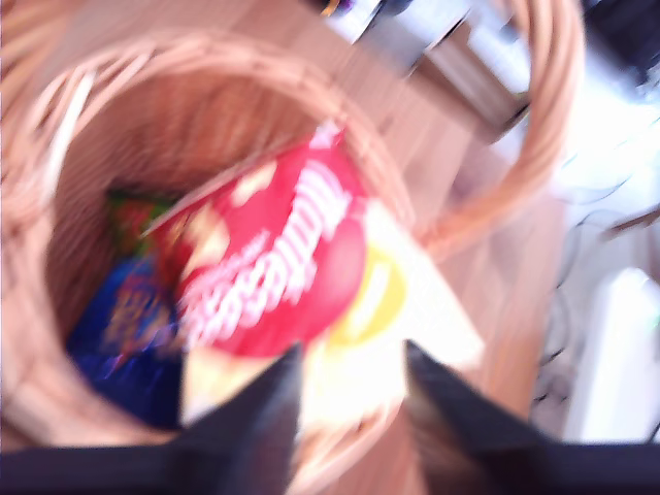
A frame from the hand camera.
The depth at the point at (100, 116) is 21.0 centimeters.
The picture puts the point at (481, 278) at a depth of 38.5 centimeters.
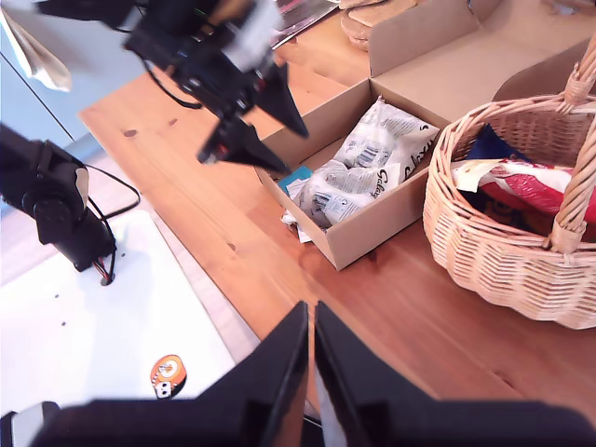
The depth at the point at (91, 364) is 46.7 centimeters.
The picture puts the point at (155, 50) at a depth of 37.9 centimeters.
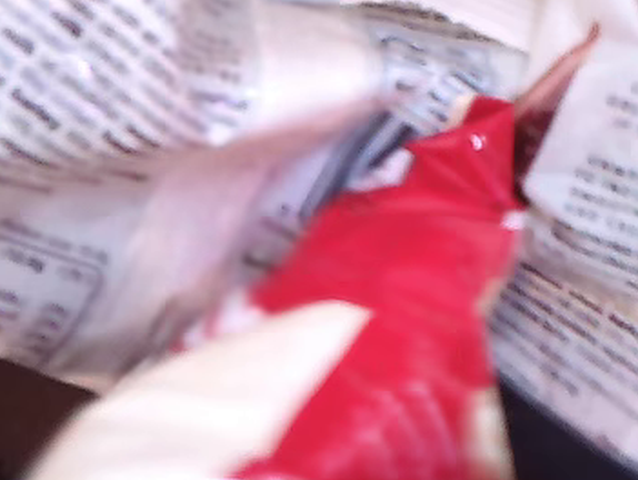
The depth at the point at (48, 126) is 10.5 centimeters.
The picture puts the point at (564, 373) at a depth of 14.2 centimeters.
